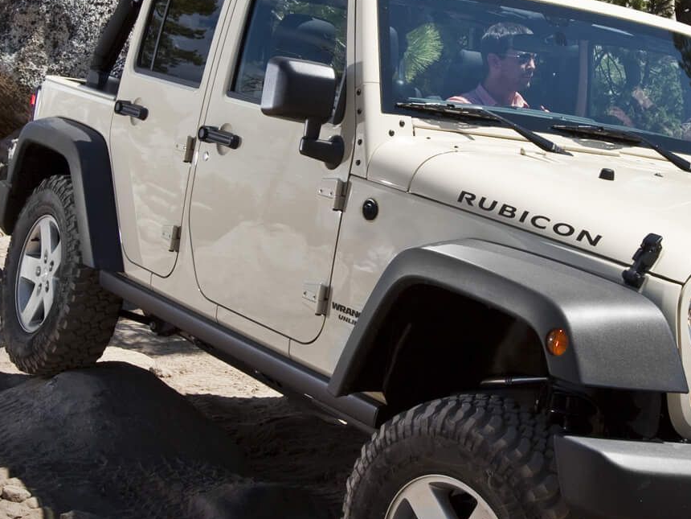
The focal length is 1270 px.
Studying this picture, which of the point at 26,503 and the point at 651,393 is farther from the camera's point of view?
the point at 26,503

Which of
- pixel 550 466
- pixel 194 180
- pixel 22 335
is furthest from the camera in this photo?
pixel 22 335

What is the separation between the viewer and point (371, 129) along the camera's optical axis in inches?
162

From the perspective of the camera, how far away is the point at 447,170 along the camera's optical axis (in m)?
3.83

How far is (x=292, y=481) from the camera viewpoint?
5843 mm

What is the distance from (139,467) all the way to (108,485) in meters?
0.15

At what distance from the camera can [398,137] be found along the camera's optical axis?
4087 millimetres

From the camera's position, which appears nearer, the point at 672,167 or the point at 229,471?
the point at 672,167

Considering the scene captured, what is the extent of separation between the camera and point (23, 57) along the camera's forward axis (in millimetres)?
15165

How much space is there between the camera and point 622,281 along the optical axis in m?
3.25

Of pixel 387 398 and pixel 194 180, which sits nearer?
pixel 387 398

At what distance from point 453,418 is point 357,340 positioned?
513 millimetres

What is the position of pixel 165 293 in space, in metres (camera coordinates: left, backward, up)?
(0.74, -5.28, -0.14)

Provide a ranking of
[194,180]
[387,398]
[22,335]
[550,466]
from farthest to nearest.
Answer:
[22,335] > [194,180] > [387,398] > [550,466]

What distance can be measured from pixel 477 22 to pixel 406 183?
2.95 feet

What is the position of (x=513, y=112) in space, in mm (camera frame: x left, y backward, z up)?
(-576, -4337, 506)

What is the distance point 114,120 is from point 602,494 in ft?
11.6

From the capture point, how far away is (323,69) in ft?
13.2

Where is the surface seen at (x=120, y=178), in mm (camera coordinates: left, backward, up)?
(1004, -5728, 364)

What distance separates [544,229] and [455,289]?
0.31 metres

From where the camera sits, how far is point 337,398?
13.3 feet

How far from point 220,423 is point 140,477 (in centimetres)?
135

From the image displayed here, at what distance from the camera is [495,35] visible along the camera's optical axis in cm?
450
